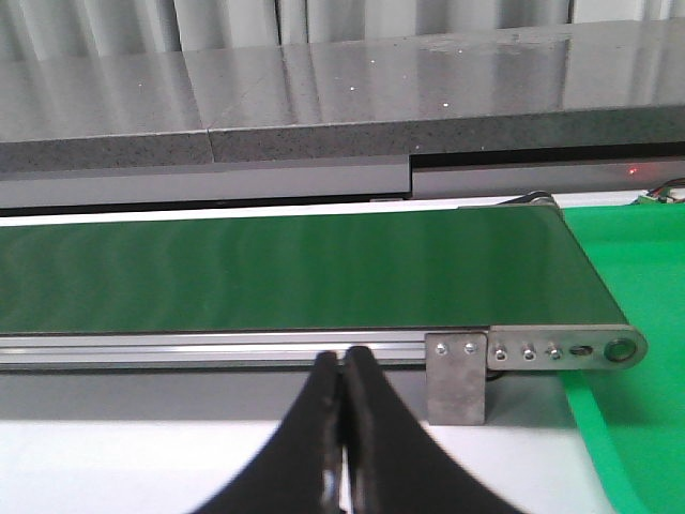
Judging by depth only, is the spot at (668,137) nearer to the viewer than the spot at (47,451)? No.
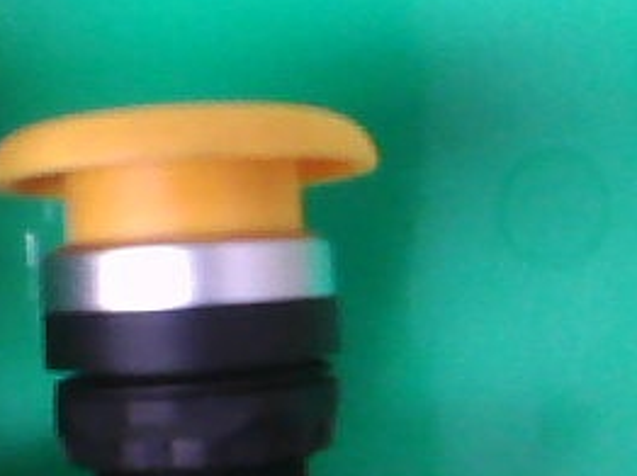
Judging by depth only, is the spot at (66,32) nearer to the viewer than the spot at (222,163)? No.
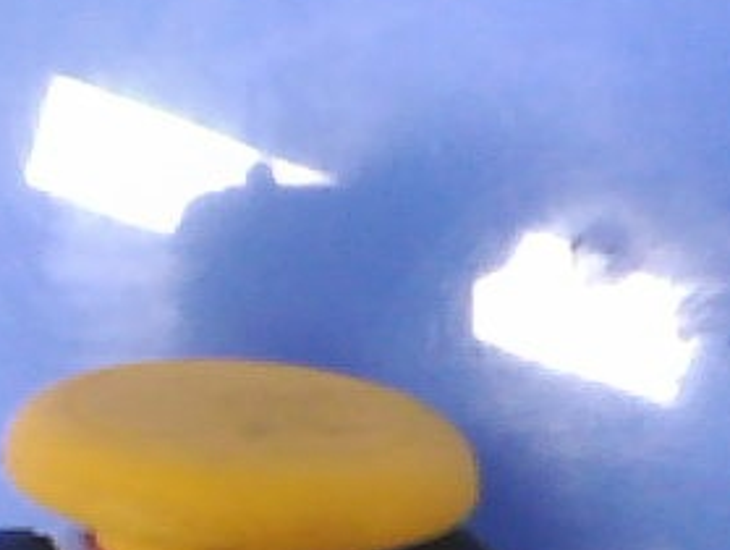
Judging by depth only, is the spot at (95,119) nearer to the viewer than the spot at (103,538)? No.
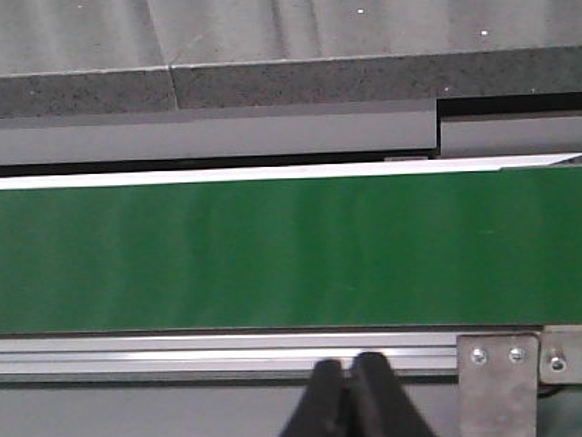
Judging by depth only, is the spot at (499,163) nearer to the viewer than the spot at (256,331)? No.
